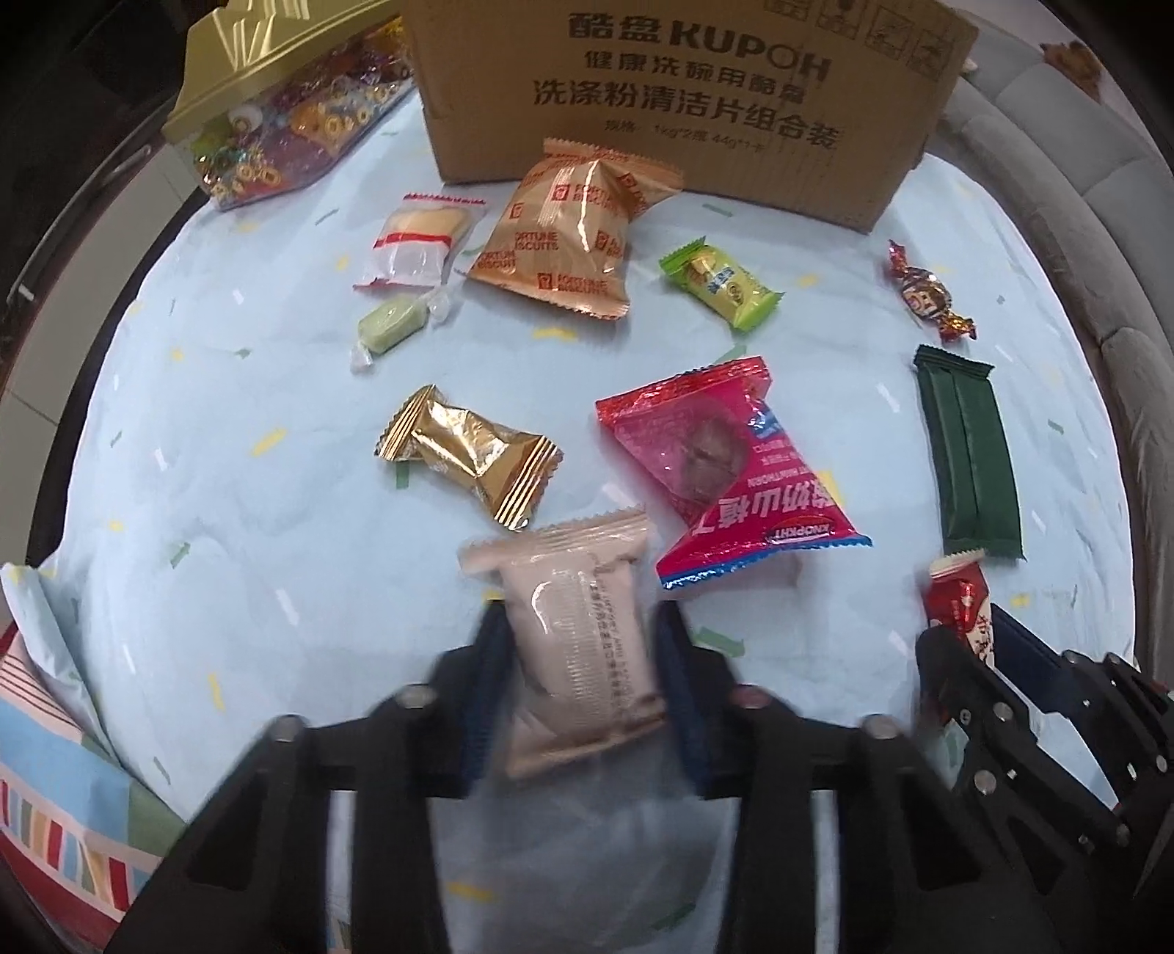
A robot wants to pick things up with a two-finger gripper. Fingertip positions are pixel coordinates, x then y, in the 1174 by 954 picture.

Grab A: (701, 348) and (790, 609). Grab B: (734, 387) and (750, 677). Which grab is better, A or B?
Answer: A

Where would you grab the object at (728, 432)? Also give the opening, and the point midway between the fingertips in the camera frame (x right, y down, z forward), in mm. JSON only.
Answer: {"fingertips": [[683, 358], [744, 607]], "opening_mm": 80, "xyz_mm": [39, -8, 129]}

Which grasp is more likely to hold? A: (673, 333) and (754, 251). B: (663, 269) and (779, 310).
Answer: A

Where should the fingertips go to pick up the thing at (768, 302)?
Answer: [[689, 317], [746, 262]]

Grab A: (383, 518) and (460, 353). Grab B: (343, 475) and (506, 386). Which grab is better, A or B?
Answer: A

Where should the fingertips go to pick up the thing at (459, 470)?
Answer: [[362, 534], [504, 357]]

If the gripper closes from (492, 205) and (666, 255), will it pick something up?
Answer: Yes

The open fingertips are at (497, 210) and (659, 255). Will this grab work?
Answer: Yes

